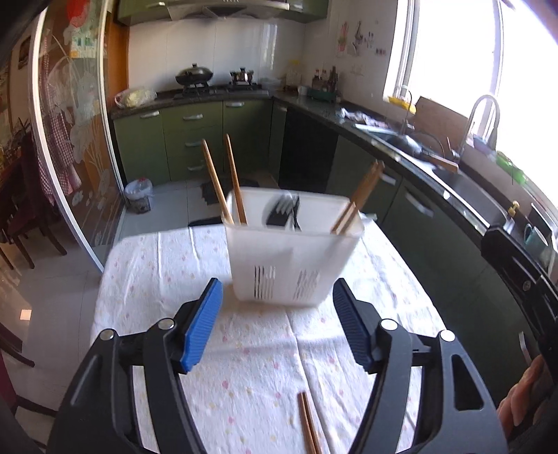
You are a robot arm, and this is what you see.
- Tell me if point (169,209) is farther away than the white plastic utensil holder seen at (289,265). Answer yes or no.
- Yes
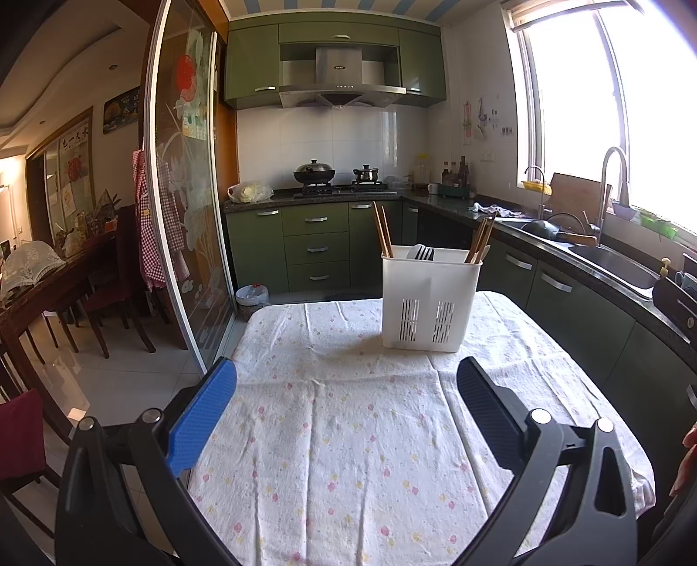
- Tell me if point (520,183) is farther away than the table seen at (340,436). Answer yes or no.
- Yes
